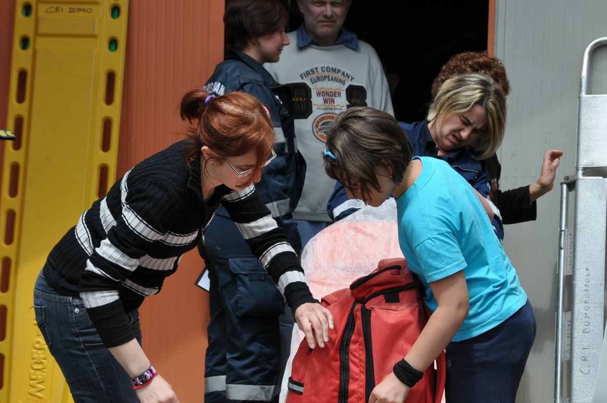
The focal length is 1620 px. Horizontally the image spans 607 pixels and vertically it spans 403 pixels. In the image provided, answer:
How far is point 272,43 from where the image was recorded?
7.27 m

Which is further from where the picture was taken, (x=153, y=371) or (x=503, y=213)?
(x=503, y=213)

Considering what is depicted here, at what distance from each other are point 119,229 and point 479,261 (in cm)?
106

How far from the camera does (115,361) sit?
484cm

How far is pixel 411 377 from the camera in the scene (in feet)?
14.3

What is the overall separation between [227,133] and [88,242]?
78 cm

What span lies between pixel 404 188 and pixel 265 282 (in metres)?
2.32

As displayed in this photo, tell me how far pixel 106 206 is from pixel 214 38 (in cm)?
324

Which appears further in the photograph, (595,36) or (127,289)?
(595,36)

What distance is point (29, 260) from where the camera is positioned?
7581 mm

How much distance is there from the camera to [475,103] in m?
6.39

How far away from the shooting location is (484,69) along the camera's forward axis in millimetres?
6883

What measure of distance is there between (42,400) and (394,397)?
3.37 m

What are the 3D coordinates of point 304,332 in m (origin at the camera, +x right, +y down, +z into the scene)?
(0.00, 0.38, 4.67)

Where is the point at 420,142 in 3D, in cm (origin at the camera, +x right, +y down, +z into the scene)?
(49, -25, 683)

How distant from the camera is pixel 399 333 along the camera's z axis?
15.2ft

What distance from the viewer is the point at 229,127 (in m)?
4.31

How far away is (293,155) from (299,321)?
101 inches

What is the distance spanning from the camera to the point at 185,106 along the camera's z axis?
15.5ft

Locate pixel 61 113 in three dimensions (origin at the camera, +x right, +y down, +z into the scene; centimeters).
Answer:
(-115, -42, 772)

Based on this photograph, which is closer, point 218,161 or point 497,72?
point 218,161
